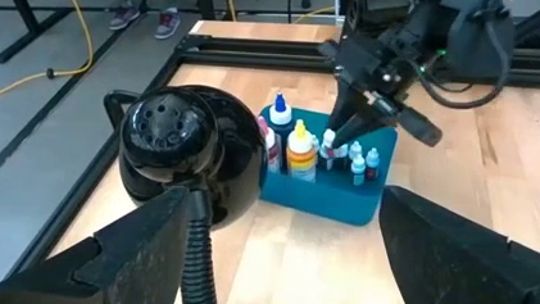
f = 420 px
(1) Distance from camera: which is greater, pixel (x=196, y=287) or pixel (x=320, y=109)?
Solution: pixel (x=320, y=109)
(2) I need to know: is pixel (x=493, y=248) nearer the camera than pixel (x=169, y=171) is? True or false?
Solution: true
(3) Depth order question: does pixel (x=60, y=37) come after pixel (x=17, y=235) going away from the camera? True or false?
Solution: true
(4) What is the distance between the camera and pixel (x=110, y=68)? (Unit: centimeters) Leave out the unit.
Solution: 239.9
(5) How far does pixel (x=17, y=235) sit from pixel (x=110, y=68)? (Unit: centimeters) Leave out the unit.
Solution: 116.2
